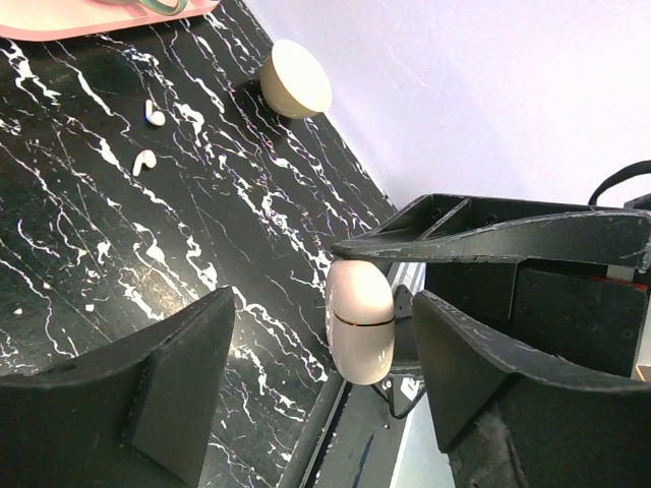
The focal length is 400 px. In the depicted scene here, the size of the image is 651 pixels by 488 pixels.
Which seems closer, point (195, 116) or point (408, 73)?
point (195, 116)

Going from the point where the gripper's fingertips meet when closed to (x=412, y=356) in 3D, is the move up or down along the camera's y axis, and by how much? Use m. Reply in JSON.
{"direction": "down", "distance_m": 0.029}

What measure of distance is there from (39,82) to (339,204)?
16.13 inches

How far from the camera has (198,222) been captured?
0.441 metres

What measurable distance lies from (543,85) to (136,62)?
0.583m

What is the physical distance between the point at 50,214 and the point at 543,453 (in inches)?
15.33

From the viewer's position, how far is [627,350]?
0.164 meters

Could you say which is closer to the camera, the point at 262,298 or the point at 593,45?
the point at 262,298

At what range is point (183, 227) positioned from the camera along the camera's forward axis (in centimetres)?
42.5

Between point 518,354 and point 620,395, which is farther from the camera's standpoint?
point 518,354

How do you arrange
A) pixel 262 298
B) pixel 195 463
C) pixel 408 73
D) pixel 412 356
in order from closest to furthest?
pixel 195 463 → pixel 412 356 → pixel 262 298 → pixel 408 73

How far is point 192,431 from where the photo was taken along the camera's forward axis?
107mm

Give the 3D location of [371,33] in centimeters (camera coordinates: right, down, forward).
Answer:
(7.3, -35.2, 64.6)

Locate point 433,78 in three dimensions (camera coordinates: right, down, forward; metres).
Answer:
(0.178, -0.283, 0.659)

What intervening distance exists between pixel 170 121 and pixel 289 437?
383mm

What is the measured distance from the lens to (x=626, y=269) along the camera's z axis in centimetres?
16.5

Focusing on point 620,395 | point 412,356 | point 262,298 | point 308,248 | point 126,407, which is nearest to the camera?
point 620,395

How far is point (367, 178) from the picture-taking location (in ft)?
2.413

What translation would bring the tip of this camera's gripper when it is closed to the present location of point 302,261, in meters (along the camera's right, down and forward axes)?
(-0.031, 0.000, 0.391)

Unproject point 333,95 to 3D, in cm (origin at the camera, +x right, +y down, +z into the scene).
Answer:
(1.1, -27.8, 72.1)

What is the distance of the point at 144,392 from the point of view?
0.259 feet

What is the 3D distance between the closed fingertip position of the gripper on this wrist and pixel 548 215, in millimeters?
100

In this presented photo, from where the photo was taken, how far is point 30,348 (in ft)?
0.972

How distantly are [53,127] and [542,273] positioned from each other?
1.354ft

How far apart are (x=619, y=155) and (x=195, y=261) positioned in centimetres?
68.1

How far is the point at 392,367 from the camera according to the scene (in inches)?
6.74

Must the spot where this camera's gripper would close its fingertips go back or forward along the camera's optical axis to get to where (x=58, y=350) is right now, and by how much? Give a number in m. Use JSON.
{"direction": "forward", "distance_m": 0.159}
